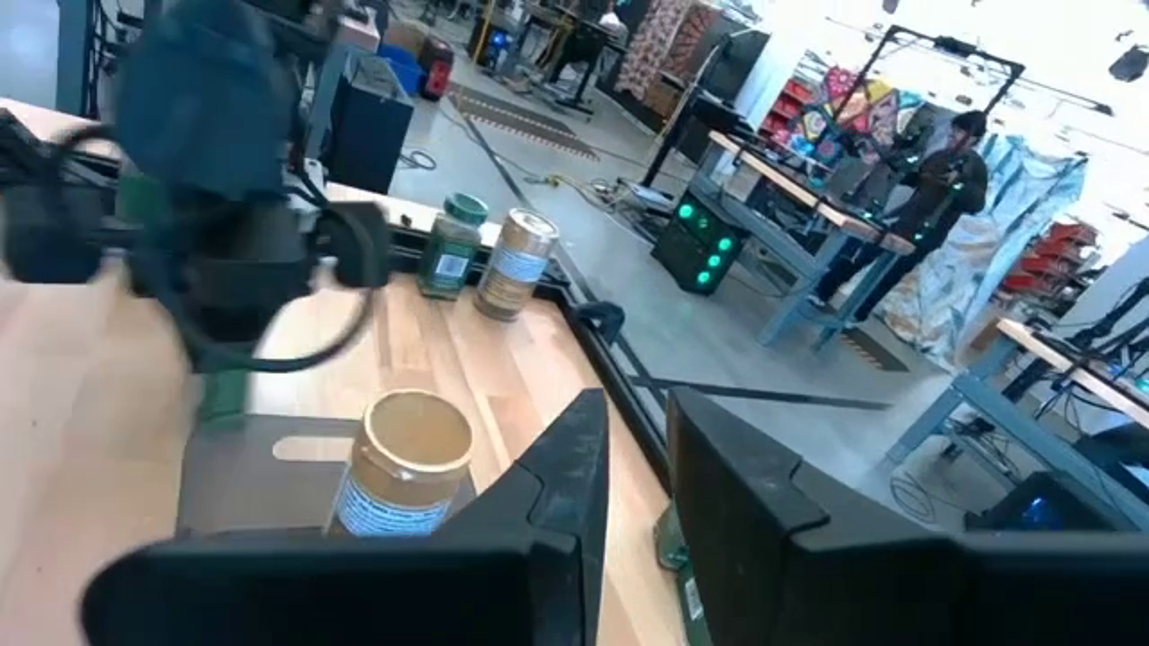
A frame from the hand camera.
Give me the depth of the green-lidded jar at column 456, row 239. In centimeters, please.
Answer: Depth: 58.8 centimeters.
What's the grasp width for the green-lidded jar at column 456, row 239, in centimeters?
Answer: Roughly 4.8 centimeters.
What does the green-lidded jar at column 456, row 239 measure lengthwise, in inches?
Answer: Around 4.5 inches, longest side.
